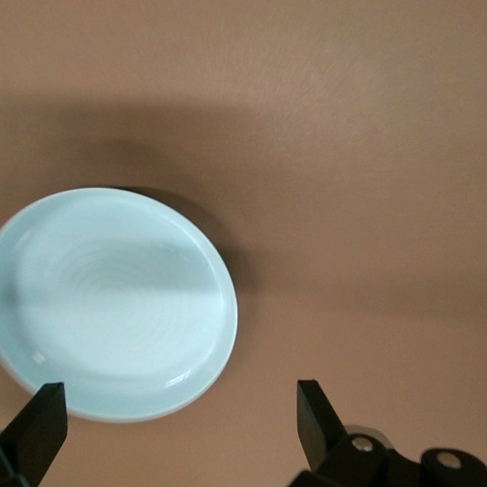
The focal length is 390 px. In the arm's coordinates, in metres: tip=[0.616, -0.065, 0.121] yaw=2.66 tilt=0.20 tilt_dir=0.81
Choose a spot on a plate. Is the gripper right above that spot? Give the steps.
Plate: at (107, 303)
Going straight down, the gripper lands at: (199, 279)
Gap right in the picture ≈ -0.068 m
Gap up in the picture ≈ -0.021 m
Picture right, in the arm's axes = (cos(yaw), sin(yaw)) = (cos(2.66), sin(2.66)) = (-0.886, 0.463)
Picture up, in the arm's axes = (-sin(yaw), cos(yaw)) = (-0.463, -0.886)
Move = gap right × picture right + gap up × picture up = -0.068 × (-0.886, 0.463) + (-0.021) × (-0.463, -0.886) = (0.070, -0.013) m
Goal = tip + move = (0.616, -0.065) + (0.070, -0.013) = (0.686, -0.078) m
Length of the move = √(0.070² + (-0.013)²) = 0.071 m
Lined up (within 0.02 m)? 0.071 ≥ 0.02, so no
